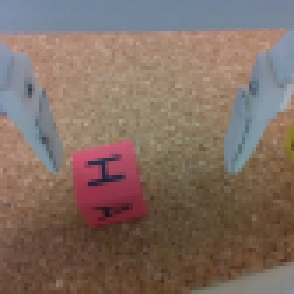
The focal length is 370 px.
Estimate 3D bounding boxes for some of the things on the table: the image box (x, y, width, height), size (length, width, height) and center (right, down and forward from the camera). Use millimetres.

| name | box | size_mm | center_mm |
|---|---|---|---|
| red letter cube | [74, 140, 73, 88] | [35, 33, 35] | [-20, 23, 210] |

